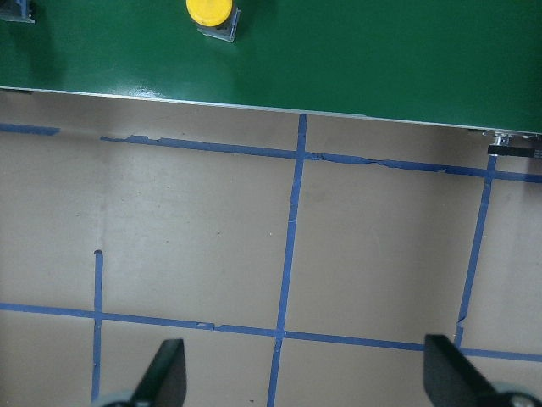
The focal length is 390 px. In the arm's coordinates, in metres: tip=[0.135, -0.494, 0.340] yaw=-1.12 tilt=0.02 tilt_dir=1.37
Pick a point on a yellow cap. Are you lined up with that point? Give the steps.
Yellow cap: pixel (209, 13)
Going straight down, the gripper lands at: (287, 222)
Offset right in the image ≈ -0.068 m
Offset up in the image ≈ 0.212 m
Image right, in the arm's axes = (cos(yaw), sin(yaw)) = (cos(-1.12), sin(-1.12)) = (0.436, -0.900)
Image up, in the arm's axes = (-sin(yaw), cos(yaw)) = (0.900, 0.436)
Move = offset right × image right + offset up × image up = -0.068 × (0.436, -0.900) + 0.212 × (0.900, 0.436) = (0.161, 0.154) m
Target = tip + move = (0.135, -0.494) + (0.161, 0.154) = (0.296, -0.340) m
Length of the move = √(0.161² + 0.154²) = 0.223 m
Lined up (within 0.02 m)? 0.223 ≥ 0.02, so no
